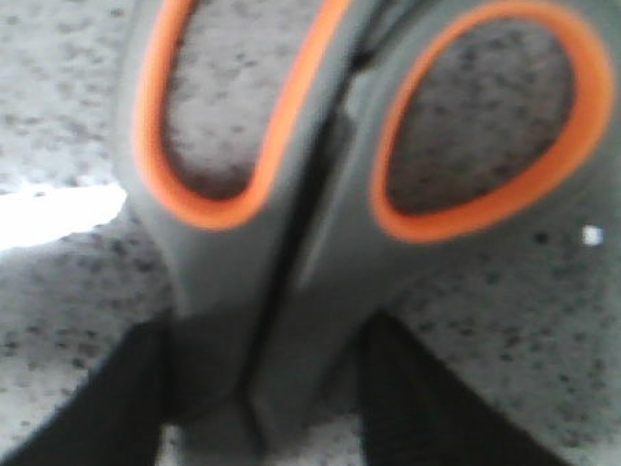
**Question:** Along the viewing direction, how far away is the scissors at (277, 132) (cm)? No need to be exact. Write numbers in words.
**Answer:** ten centimetres

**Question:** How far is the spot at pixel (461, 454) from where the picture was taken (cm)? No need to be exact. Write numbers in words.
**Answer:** eight centimetres

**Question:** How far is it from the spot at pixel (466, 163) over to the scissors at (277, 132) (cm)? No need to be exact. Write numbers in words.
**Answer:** three centimetres

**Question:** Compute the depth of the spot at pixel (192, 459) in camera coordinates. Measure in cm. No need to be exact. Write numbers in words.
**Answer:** twelve centimetres

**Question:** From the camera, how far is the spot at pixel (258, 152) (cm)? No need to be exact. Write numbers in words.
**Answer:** eleven centimetres

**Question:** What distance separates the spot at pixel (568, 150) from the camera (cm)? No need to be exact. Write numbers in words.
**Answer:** ten centimetres

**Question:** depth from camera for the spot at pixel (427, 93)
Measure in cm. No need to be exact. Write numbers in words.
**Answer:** eleven centimetres

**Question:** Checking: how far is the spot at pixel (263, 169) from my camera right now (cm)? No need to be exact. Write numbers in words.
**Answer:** ten centimetres

